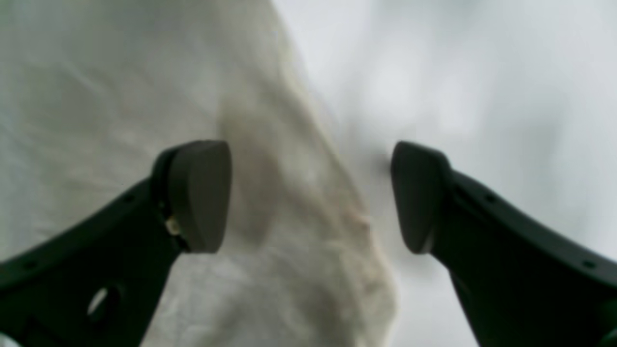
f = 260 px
For the spot at pixel [63, 200] and the spot at pixel [537, 171], how much farther from the camera is the first?
(a) 24 mm (b) 91 mm (c) 38 mm (d) 59 mm
c

For the spot at pixel [332, 118] and the spot at pixel [151, 220], how much farther from the camera is the first?
(a) 107 mm (b) 201 mm (c) 56 mm (d) 380 mm
c

For the spot at pixel [392, 66] and the spot at pixel [175, 199], how much farther from the camera is the first?
(a) 79 mm (b) 49 mm
b

Please give distance of the spot at pixel [151, 220] from the spot at pixel [63, 200].
(a) 128 mm (b) 247 mm
a

Estimate the real-world distance between the spot at pixel [332, 118] and the spot at pixel [537, 171].
(a) 92 mm (b) 191 mm (c) 400 mm (d) 44 mm
a

Between the spot at pixel [175, 199] and the spot at pixel [392, 66], how far is it?
(a) 54 mm (b) 28 mm (c) 204 mm (d) 105 mm
d

Does the spot at pixel [273, 126] fall at a range of less than 58 mm from the camera?
(a) Yes (b) No
b

